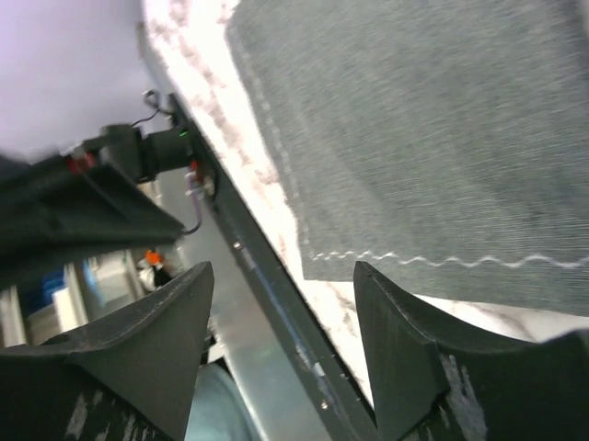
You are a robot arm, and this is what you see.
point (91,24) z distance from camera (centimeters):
63.6
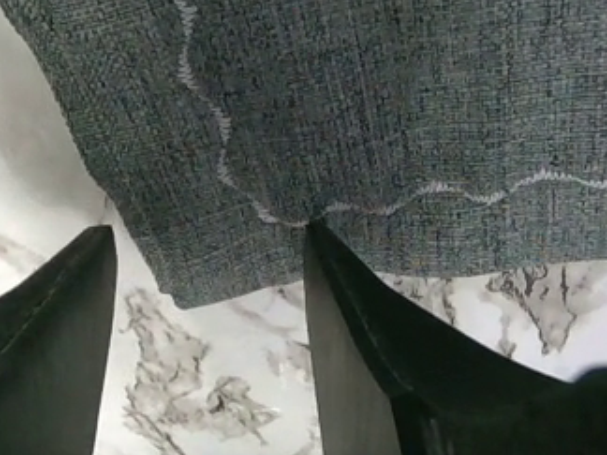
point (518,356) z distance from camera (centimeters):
18.7
